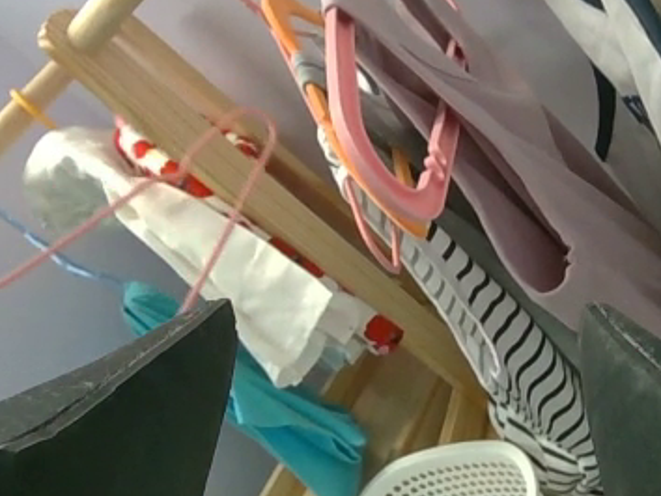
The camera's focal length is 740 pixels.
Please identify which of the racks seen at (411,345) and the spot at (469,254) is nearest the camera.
the spot at (469,254)

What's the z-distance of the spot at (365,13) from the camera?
15.3 inches

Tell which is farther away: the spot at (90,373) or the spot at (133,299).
the spot at (133,299)

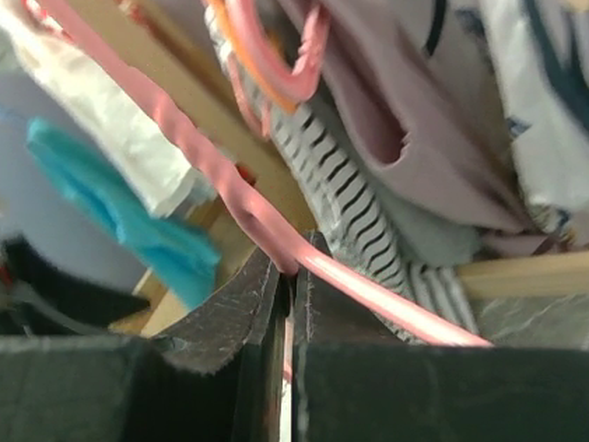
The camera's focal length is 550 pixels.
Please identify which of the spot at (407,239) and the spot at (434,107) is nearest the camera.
the spot at (434,107)

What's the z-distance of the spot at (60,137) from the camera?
26.3 inches

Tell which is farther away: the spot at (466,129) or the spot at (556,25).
the spot at (466,129)

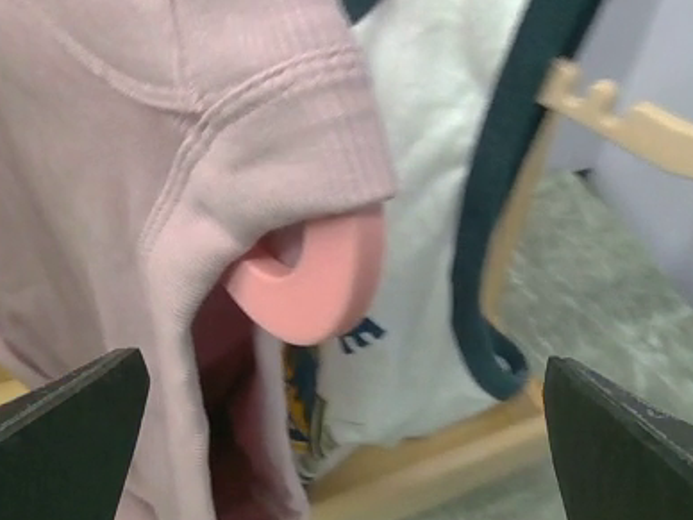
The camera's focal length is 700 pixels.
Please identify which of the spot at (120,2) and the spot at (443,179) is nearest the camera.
the spot at (120,2)

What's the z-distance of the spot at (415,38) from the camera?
10.2 inches

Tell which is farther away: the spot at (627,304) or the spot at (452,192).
the spot at (627,304)

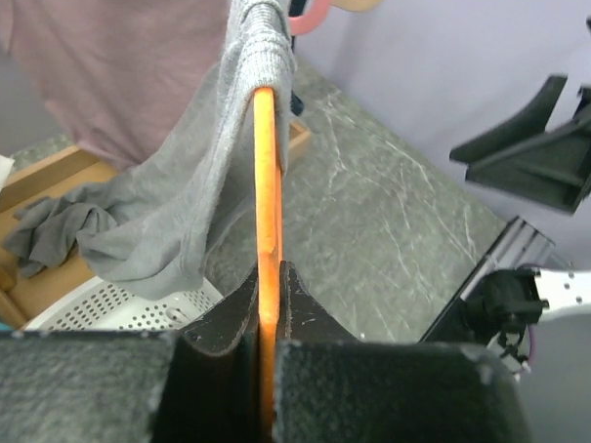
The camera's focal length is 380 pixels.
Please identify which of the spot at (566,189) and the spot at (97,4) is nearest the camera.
the spot at (566,189)

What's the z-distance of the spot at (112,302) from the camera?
21.1 inches

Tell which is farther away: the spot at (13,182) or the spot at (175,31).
the spot at (13,182)

